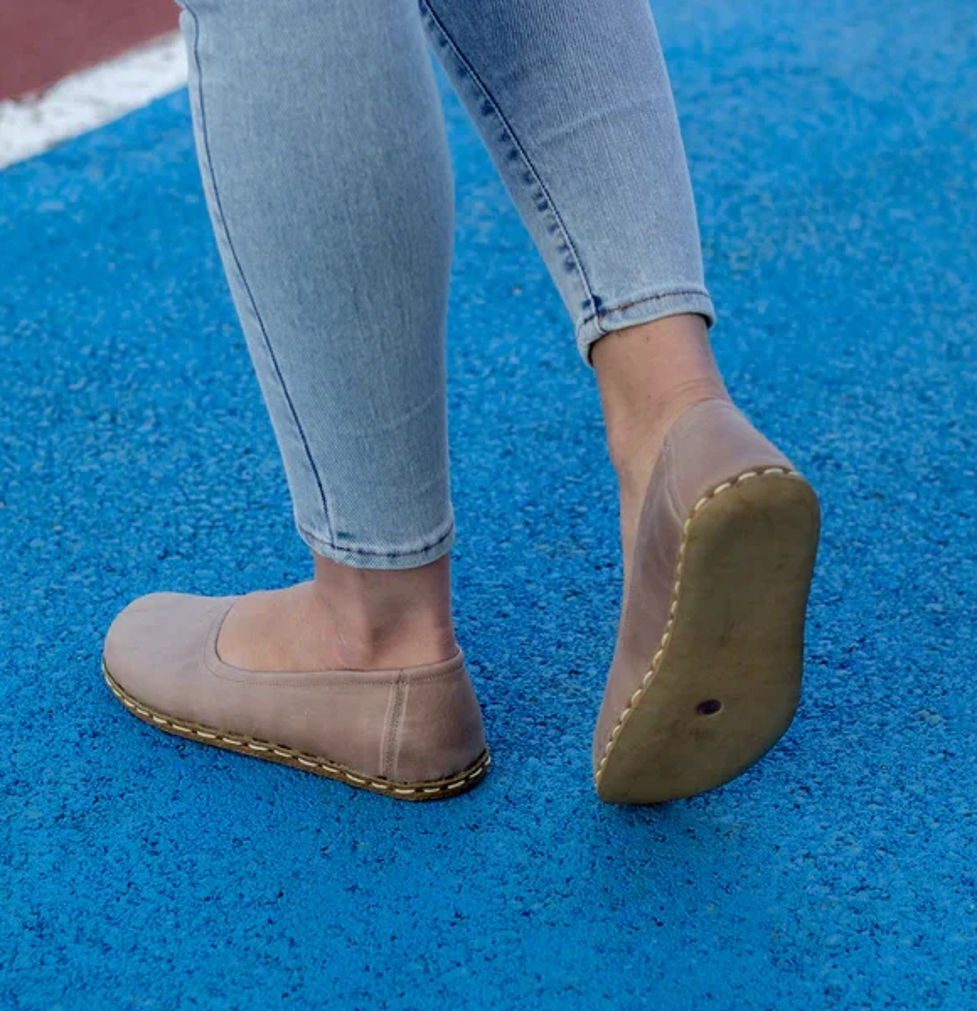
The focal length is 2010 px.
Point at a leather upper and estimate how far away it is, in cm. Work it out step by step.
Location: (297, 701)
Opposite edges: (105, 644), (482, 745)
Apparent size = √((482 − 105)² + (745 − 644)²) = 390 px
Actual size ≈ 25.2 cm
Depth = focal length × actual size ÷ apparent size = 2010 × 25.2 ÷ 390 = 129.9 cm
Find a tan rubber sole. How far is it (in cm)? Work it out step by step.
Location: (304, 759)
Opposite edges: (112, 691), (469, 789)
Apparent size = √((469 − 112)² + (789 − 691)²) = 370 px
Actual size ≈ 24.1 cm
Depth = focal length × actual size ÷ apparent size = 2010 × 24.1 ÷ 370 = 130.9 cm
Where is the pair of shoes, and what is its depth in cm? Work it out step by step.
Location: (654, 684)
Opposite edges: (154, 725), (806, 593)
Apparent size = √((806 − 154)² + (725 − 593)²) = 665 px
Actual size ≈ 38.0 cm
Depth = focal length × actual size ÷ apparent size = 2010 × 38.0 ÷ 665 = 114.9 cm
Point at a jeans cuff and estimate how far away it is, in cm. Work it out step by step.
Location: (383, 551)
Opposite edges: (309, 546), (450, 550)
Apparent size = √((450 − 309)² + (550 − 546)²) = 141 px
Actual size ≈ 8.5 cm
Depth = focal length × actual size ÷ apparent size = 2010 × 8.5 ÷ 141 = 121.2 cm
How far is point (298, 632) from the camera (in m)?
1.315
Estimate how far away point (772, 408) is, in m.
1.729
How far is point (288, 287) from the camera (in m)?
1.102
